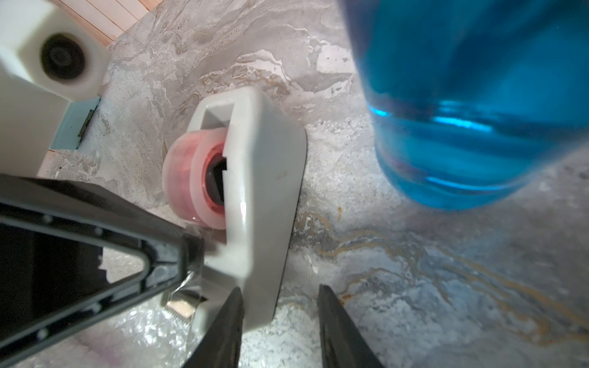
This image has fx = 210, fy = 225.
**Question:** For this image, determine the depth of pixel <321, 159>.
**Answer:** Its depth is about 12.6 centimeters.

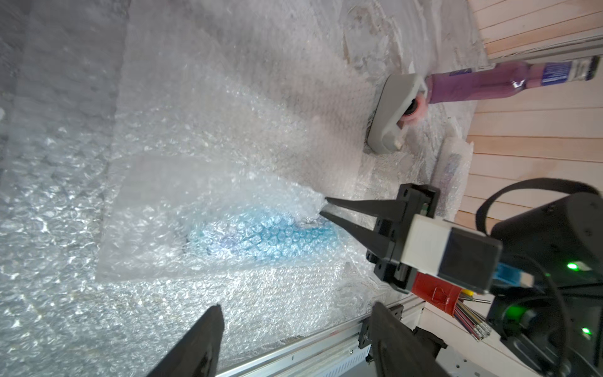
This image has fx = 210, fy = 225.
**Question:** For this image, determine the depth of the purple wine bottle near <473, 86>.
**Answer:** Its depth is about 36.1 centimeters.

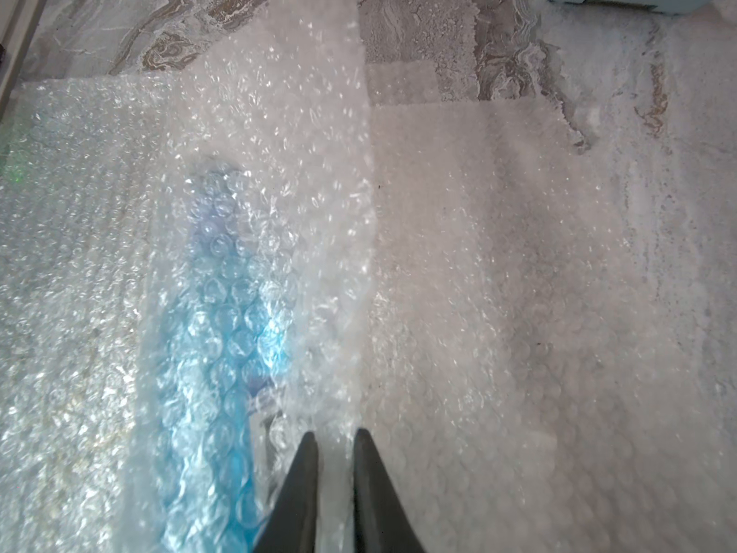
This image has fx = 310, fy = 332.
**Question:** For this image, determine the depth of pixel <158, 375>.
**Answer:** Its depth is about 15.1 centimeters.

